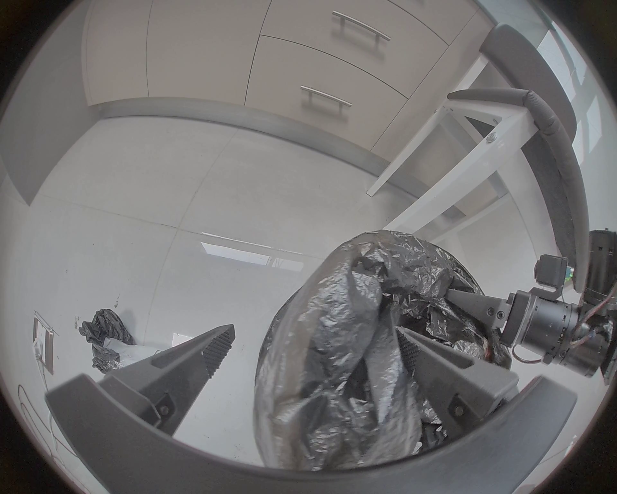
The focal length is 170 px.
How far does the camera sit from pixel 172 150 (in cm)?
37.5

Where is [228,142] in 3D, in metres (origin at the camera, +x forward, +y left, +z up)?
(0.463, 0.265, 0.347)

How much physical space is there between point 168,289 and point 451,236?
3.932 feet

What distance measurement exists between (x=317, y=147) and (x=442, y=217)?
0.807 meters

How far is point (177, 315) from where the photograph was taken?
237 millimetres

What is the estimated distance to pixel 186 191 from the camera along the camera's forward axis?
34.2cm

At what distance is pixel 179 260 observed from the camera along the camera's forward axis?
27.8 cm

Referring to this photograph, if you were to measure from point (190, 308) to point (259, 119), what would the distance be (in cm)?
62.4

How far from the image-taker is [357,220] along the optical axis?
0.503 metres

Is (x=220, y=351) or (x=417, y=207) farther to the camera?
(x=417, y=207)

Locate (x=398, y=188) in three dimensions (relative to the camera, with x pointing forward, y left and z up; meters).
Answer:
(0.720, -0.438, 0.283)

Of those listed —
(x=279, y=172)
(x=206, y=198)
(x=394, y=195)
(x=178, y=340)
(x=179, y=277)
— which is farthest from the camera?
(x=394, y=195)

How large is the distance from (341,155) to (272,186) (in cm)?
36.0

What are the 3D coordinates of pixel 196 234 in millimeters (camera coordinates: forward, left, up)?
(314, 238, 27)

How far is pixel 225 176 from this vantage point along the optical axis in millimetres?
403

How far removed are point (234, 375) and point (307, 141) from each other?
736 millimetres

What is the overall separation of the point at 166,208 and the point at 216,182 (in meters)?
0.140

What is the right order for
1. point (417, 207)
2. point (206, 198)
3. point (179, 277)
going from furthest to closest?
point (206, 198), point (179, 277), point (417, 207)

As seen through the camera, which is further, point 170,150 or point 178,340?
point 170,150

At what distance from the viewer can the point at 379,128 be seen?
1.484ft

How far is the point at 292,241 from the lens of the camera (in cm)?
39.1

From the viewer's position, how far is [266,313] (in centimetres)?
30.2

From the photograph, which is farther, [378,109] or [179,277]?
[378,109]
